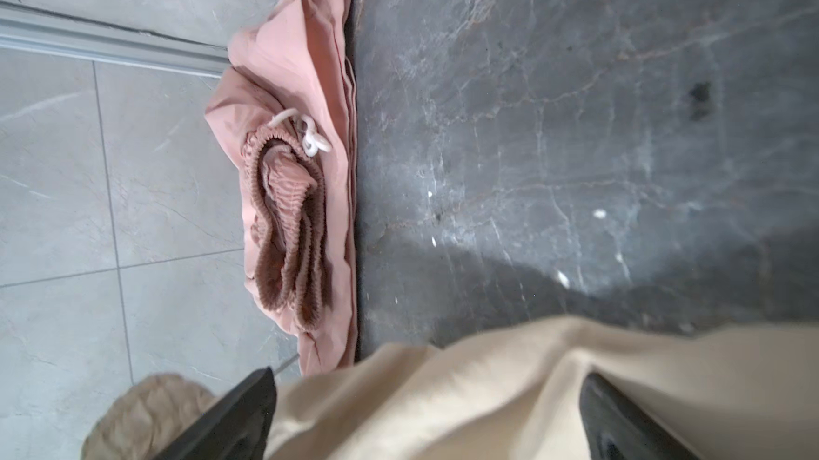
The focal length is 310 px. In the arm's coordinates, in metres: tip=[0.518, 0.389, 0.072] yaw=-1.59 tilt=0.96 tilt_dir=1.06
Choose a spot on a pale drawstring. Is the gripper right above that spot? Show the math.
Pale drawstring: pixel (314, 144)
Where the gripper would land: (524, 334)
Offset right in the picture ≈ -0.167 m
Offset up in the picture ≈ 0.084 m
Picture right, in the arm's axes = (cos(yaw), sin(yaw)) = (cos(-1.59), sin(-1.59)) = (-0.019, -1.000)
Picture up, in the arm's axes = (-sin(yaw), cos(yaw)) = (1.000, -0.019)
Move = offset right * picture right + offset up * picture up = -0.167 * (-0.019, -1.000) + 0.084 * (1.000, -0.019) = (0.087, 0.165) m
New position = tip + move = (0.518, 0.389) + (0.087, 0.165) = (0.605, 0.554) m
Distance to move = sqrt(0.087^2 + 0.165^2) = 0.187 m
Lined up (within 0.02 m)? 0.187 >= 0.02, so no
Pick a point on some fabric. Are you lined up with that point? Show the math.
Fabric: pixel (290, 70)
Where the gripper would land: (524, 334)
Offset right in the picture ≈ -0.169 m
Offset up in the picture ≈ 0.131 m
Picture right, in the arm's axes = (cos(yaw), sin(yaw)) = (cos(-1.59), sin(-1.59)) = (-0.019, -1.000)
Picture up, in the arm's axes = (-sin(yaw), cos(yaw)) = (1.000, -0.019)
Move = offset right * picture right + offset up * picture up = -0.169 * (-0.019, -1.000) + 0.131 * (1.000, -0.019) = (0.134, 0.167) m
New position = tip + move = (0.518, 0.389) + (0.134, 0.167) = (0.652, 0.556) m
Distance to move = sqrt(0.134^2 + 0.167^2) = 0.214 m
Lined up (within 0.02 m)? 0.214 >= 0.02, so no
